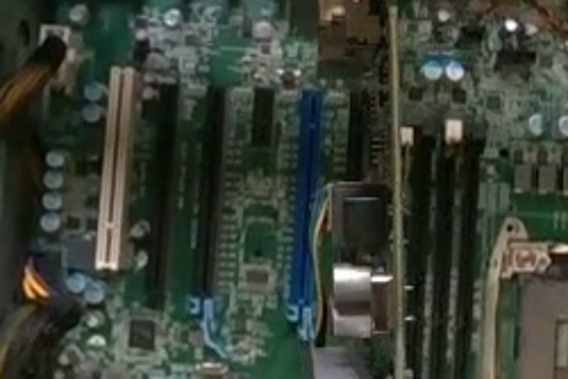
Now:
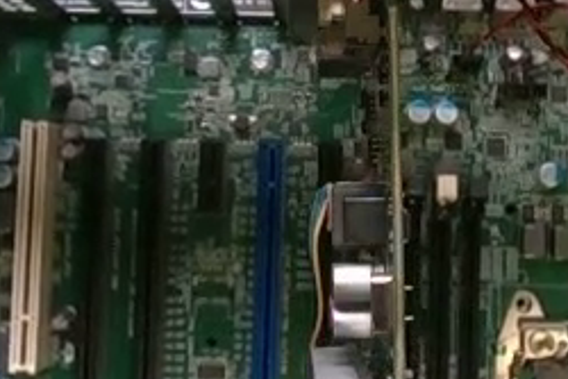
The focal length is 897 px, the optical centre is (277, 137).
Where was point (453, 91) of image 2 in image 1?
[460, 56]
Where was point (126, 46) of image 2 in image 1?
[195, 11]
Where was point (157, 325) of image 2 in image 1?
[215, 237]
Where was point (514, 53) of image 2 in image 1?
[511, 26]
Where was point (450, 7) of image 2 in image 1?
out of view
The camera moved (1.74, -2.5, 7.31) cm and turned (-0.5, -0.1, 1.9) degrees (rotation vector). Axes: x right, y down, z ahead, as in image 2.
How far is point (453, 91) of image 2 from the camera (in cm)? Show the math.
Same point in image 1: (460, 56)
Lens distortion: small
With the camera's turn undone = (460, 56) rotated by (0.5, 0.1, -1.9) degrees = (459, 42)
Parallax in y = 42 - 91 = -49 px
Pixels from centre = 42 - 137 = -95 px
Depth = (focal length · move down - pixels from centre · move ahead) / parallax = (897 · (-2.5) - (-95) · 7.31) / (-49) = (-2242.5 - (-694.45)) / (-49) = -1548.05 / (-49) = 31.6 cm
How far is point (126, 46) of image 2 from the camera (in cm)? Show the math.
Same point in image 1: (195, 11)
Lens distortion: small
With the camera's turn undone = (195, 11) rotated by (0.5, 0.1, -1.9) degrees = (192, 6)
Parallax in x = 192 - 126 = 66 px
Pixels from centre = 192 - 277 = -85 px
Depth = (focal length · move right - pixels from centre · move ahead) / parallax = (897 · 1.74 - (-85) · 7.31) / 66 = (1560.78 - (-621.35)) / 66 = 2182.13 / 66 = 33.1 cm
